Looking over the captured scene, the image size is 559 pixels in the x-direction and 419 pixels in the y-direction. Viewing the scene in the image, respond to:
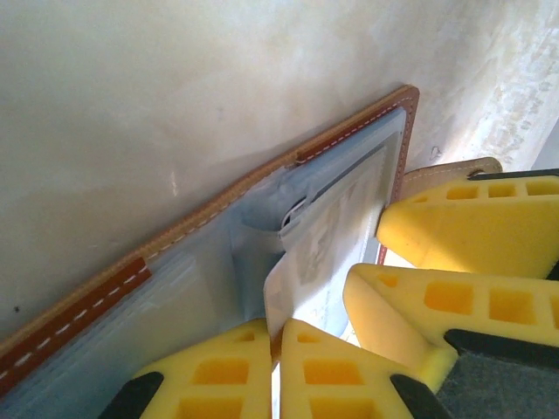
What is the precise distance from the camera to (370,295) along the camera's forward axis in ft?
0.29

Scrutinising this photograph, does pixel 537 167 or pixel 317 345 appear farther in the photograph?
pixel 537 167

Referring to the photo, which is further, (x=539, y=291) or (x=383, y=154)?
(x=383, y=154)

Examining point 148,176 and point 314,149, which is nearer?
point 148,176

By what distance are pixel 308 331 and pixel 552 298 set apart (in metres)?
0.05

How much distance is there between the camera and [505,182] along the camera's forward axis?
4.61 inches

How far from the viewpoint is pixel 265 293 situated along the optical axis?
2.96 inches

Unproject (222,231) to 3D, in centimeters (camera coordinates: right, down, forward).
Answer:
(-1.1, 0.4, 7.4)

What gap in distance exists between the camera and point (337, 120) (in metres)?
0.09

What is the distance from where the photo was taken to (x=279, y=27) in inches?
2.58

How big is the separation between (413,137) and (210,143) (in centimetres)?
9.8

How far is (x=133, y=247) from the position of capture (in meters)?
0.07

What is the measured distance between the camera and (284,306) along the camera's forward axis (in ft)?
0.28

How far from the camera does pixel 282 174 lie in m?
0.08

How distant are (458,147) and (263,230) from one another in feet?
0.52

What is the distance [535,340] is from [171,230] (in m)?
0.07

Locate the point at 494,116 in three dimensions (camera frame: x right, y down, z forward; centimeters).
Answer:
(13.8, -6.0, 21.2)

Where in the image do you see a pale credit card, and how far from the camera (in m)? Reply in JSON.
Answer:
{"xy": [301, 262], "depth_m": 0.087}
